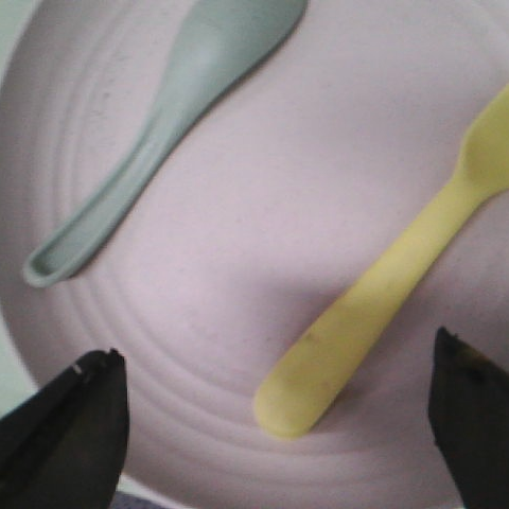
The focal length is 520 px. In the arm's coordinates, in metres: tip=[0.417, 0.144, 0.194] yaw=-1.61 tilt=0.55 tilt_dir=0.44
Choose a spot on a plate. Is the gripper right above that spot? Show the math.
Plate: at (300, 177)
Spot straight below the gripper: (325, 358)
Error right in the picture ≈ -0.007 m
Error up in the picture ≈ 0.063 m
Picture right, in the arm's axes = (cos(yaw), sin(yaw)) = (cos(-1.61), sin(-1.61)) = (-0.039, -0.999)
Picture up, in the arm's axes = (-sin(yaw), cos(yaw)) = (0.999, -0.039)
Move = error right × picture right + error up × picture up = -0.007 × (-0.039, -0.999) + 0.063 × (0.999, -0.039) = (0.063, 0.005) m
Target = tip + move = (0.417, 0.144) + (0.063, 0.005) = (0.480, 0.149) m
Length of the move = √(0.063² + 0.005²) = 0.063 m
Lined up (within 0.02 m)? 0.063 ≥ 0.02, so no
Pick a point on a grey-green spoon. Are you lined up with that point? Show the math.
Grey-green spoon: at (227, 36)
Spot straight below the gripper: (325, 358)
Error right in the picture ≈ -0.028 m
Error up in the picture ≈ 0.109 m
Picture right, in the arm's axes = (cos(yaw), sin(yaw)) = (cos(-1.61), sin(-1.61)) = (-0.039, -0.999)
Picture up, in the arm's axes = (-sin(yaw), cos(yaw)) = (0.999, -0.039)
Move = error right × picture right + error up × picture up = -0.028 × (-0.039, -0.999) + 0.109 × (0.999, -0.039) = (0.110, 0.024) m
Target = tip + move = (0.417, 0.144) + (0.110, 0.024) = (0.527, 0.168) m
Length of the move = √(0.110² + 0.024²) = 0.113 m
Lined up (within 0.02 m)? 0.113 ≥ 0.02, so no
